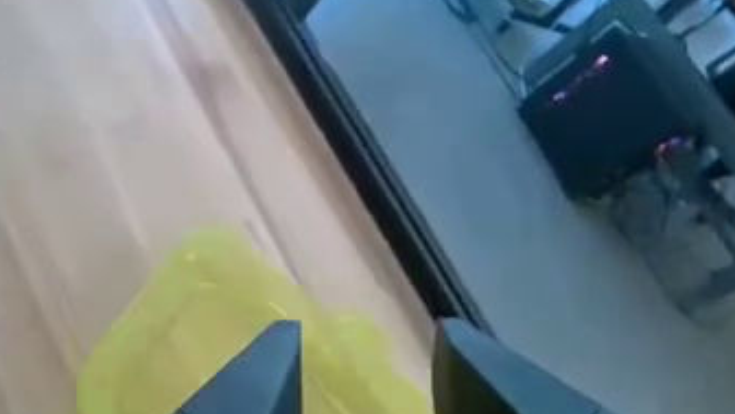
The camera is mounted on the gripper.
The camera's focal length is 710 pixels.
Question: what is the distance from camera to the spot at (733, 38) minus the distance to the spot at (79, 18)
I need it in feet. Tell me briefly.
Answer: By about 7.9 feet.

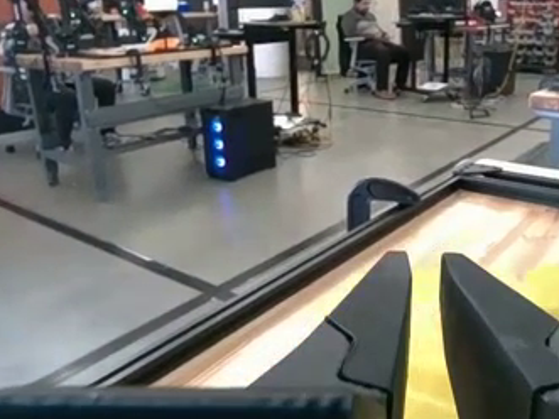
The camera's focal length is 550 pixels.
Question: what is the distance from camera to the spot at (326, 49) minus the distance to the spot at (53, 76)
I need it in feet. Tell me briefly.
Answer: By about 5.3 feet.

